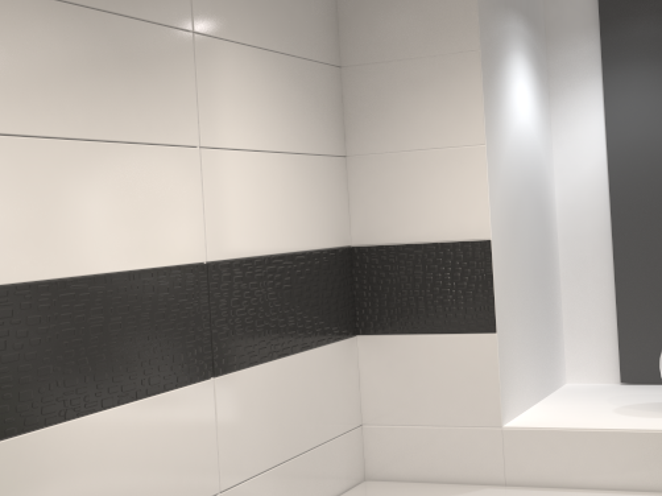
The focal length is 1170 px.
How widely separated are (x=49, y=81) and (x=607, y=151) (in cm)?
238

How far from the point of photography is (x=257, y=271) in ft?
10.1

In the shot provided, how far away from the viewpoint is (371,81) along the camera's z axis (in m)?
3.60

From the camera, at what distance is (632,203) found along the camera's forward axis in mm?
4097

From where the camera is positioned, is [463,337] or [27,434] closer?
[27,434]

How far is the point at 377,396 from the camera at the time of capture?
3.64 metres

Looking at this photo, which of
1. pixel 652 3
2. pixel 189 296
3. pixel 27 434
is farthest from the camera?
pixel 652 3

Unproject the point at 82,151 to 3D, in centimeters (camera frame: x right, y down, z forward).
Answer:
(-51, -20, 240)

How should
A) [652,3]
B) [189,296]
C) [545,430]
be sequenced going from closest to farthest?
1. [189,296]
2. [545,430]
3. [652,3]

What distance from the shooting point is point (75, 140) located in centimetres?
238

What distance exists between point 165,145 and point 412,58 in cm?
111

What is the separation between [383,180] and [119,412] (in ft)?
4.56

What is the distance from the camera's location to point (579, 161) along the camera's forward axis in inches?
165

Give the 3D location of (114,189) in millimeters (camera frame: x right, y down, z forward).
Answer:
(-463, -126, 2493)

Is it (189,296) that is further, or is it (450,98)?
(450,98)

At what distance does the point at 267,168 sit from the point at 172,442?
2.75 ft

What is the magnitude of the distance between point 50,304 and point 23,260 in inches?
4.6

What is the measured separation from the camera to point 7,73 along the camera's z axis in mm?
2190

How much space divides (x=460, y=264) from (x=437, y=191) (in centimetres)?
23

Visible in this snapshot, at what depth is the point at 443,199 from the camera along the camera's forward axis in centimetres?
352

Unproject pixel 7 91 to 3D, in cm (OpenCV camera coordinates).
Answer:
(-61, -29, 219)

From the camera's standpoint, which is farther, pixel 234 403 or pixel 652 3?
pixel 652 3

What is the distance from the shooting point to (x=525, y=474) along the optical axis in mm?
3456
